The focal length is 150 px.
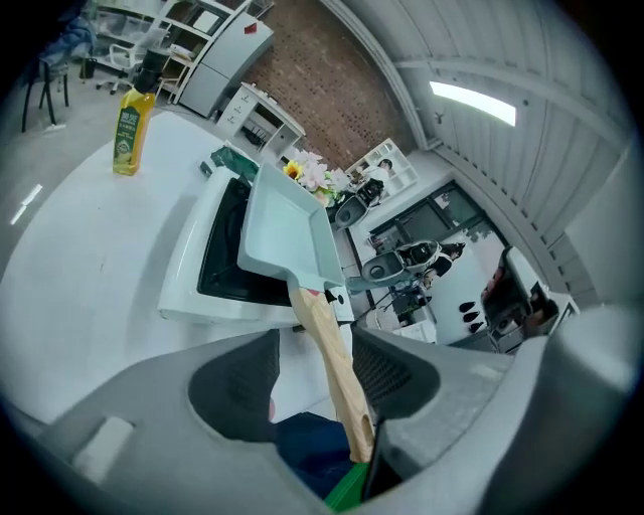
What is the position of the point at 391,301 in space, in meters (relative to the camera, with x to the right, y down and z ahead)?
(1.186, 0.754, 2.299)

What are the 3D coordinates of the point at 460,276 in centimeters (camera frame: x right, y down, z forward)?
(241.8, 35.7, 205.2)

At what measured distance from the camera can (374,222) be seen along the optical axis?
3.140m

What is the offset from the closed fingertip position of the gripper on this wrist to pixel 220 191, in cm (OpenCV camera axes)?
(-17.2, -16.0, 10.7)

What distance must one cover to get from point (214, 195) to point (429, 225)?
11.145 ft

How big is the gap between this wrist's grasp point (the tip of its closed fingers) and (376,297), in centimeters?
274.8

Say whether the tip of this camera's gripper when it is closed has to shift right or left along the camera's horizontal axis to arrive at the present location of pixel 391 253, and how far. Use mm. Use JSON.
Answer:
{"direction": "right", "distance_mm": 710}

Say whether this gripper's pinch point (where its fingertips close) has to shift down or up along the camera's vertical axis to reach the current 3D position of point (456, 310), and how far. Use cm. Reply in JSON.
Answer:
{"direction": "down", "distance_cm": 86.6}

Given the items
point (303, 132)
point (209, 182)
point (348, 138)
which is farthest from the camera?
point (348, 138)

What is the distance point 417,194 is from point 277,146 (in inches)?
111.70

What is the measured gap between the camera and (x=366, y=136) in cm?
261.0

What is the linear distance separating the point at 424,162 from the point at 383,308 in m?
3.216

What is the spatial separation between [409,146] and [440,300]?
3.407 meters

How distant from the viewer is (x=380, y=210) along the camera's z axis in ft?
9.998

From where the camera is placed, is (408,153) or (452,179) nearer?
(452,179)

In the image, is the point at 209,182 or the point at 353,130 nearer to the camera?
the point at 209,182

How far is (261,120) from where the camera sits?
6.604 feet

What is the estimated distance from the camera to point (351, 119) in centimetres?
230.1

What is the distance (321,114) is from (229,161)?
3010 millimetres

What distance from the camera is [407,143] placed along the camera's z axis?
2.754 meters

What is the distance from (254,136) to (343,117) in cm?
170.0

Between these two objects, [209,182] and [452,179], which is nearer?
[209,182]

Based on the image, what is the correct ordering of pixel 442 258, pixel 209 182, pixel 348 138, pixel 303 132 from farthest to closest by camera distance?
pixel 348 138 > pixel 303 132 > pixel 442 258 > pixel 209 182

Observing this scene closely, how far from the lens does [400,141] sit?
271.7cm

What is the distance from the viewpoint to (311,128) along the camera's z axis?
7.816 feet

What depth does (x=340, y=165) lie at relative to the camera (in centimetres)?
313.4

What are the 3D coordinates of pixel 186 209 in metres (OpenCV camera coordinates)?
(-0.256, -0.088, 0.233)
